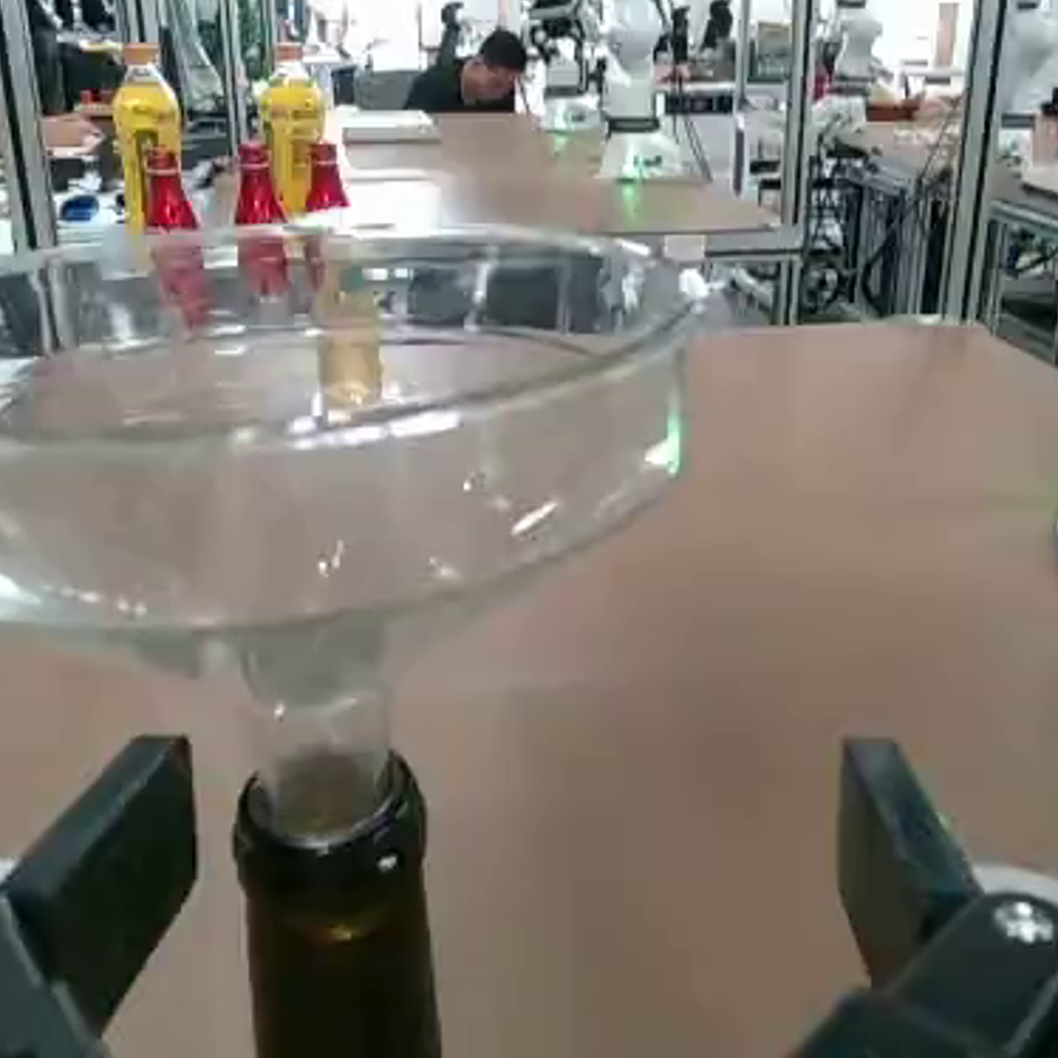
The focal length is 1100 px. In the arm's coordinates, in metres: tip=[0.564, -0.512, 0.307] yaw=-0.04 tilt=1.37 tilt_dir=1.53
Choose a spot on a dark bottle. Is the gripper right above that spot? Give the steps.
Dark bottle: at (338, 917)
Where the gripper would land: below the image
Offset right in the image ≈ -0.028 m
Offset up in the image ≈ -0.003 m
Image right, in the arm's axes = (cos(yaw), sin(yaw)) = (cos(-0.04), sin(-0.04)) = (0.999, -0.040)
Image up, in the arm's axes = (-sin(yaw), cos(yaw)) = (0.040, 0.999)
Move = offset right * image right + offset up * image up = -0.028 * (0.999, -0.040) + (-0.003) * (0.040, 0.999) = (-0.028, -0.002) m
Target = tip + move = (0.564, -0.512) + (-0.028, -0.002) = (0.536, -0.514) m
Length of the move = sqrt((-0.028)^2 + (-0.002)^2) = 0.028 m
Lined up (within 0.02 m)? 0.028 >= 0.02, so no
